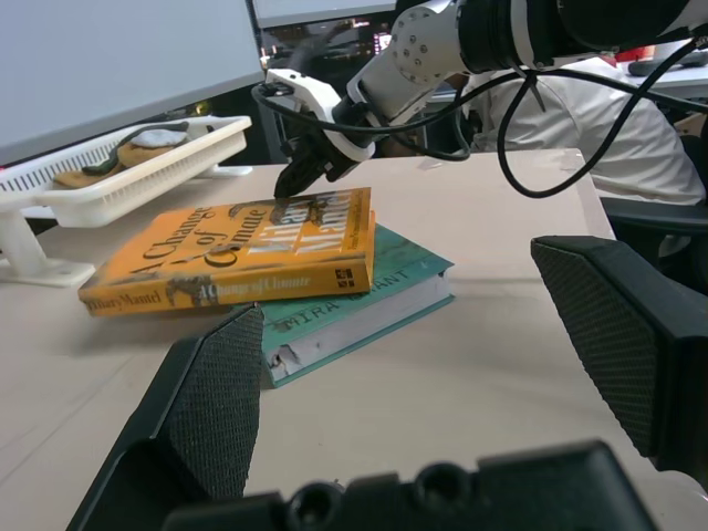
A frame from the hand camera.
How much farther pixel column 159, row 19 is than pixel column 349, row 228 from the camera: 487 millimetres.
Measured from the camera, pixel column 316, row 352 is 299 millimetres away.
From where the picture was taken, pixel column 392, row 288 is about 322 millimetres away.
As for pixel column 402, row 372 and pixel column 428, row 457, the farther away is pixel column 402, row 372.
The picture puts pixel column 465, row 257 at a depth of 413 millimetres.
